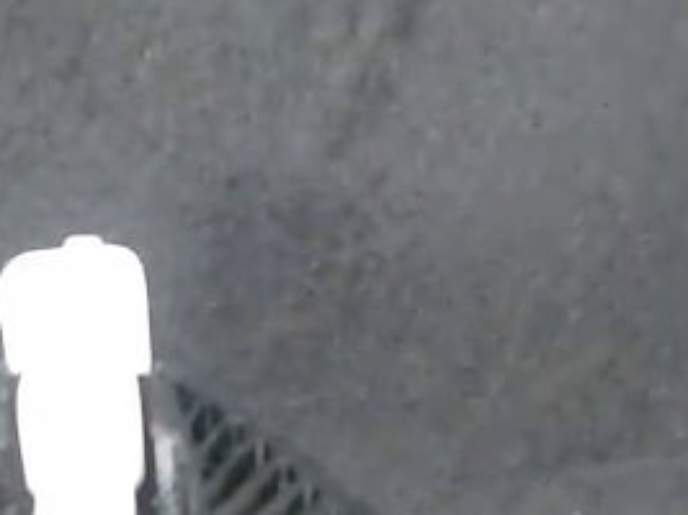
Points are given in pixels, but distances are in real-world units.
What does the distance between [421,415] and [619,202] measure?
0.04 metres

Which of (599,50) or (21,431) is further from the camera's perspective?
(599,50)

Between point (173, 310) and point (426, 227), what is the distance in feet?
0.12

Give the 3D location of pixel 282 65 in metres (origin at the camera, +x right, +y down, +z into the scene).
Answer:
(-0.008, -0.025, 0.151)

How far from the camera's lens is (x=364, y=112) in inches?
6.09

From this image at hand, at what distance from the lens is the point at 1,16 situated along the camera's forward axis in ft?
0.46

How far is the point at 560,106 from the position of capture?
16.1cm

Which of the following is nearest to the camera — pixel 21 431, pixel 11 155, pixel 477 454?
pixel 21 431

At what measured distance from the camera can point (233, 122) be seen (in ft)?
0.49

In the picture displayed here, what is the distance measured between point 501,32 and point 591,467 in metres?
0.06

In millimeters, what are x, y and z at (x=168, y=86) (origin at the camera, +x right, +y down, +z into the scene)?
(-22, -22, 148)

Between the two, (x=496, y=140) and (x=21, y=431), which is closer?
(x=21, y=431)

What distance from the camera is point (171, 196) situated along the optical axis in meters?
0.15

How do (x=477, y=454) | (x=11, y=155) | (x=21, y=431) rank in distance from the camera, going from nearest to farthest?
1. (x=21, y=431)
2. (x=11, y=155)
3. (x=477, y=454)

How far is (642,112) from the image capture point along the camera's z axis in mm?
164

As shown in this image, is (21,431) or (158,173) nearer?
(21,431)

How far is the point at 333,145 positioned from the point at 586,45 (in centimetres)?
3.6

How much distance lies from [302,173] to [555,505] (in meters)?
0.06

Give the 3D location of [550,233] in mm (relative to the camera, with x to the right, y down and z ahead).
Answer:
(27, -3, 164)

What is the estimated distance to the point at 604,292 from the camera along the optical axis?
168 millimetres

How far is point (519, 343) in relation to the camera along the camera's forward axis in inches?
6.54

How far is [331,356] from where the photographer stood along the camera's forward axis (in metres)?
0.16
